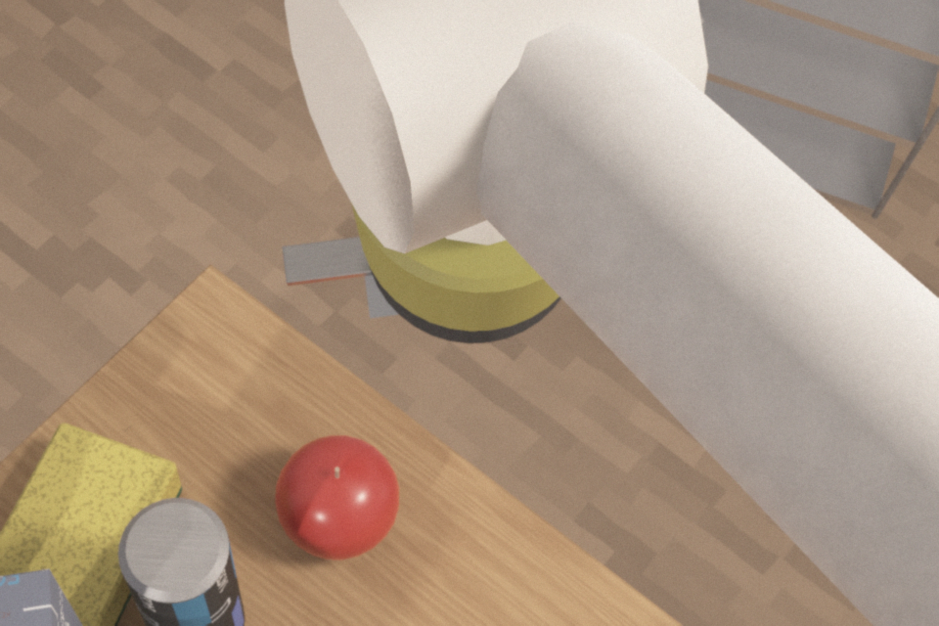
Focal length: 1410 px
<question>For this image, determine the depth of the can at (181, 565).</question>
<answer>approximately 0.680 m</answer>
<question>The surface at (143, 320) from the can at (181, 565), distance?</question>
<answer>approximately 1.134 m</answer>
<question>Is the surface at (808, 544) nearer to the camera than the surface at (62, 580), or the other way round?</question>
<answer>the surface at (808, 544)</answer>
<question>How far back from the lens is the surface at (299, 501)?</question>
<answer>approximately 0.781 m</answer>
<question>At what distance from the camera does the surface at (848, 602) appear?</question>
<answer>approximately 1.673 m</answer>
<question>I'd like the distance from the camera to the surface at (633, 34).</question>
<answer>approximately 0.272 m</answer>
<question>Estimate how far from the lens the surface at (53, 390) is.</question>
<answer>approximately 1.722 m</answer>
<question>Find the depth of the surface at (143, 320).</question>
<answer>approximately 1.776 m</answer>
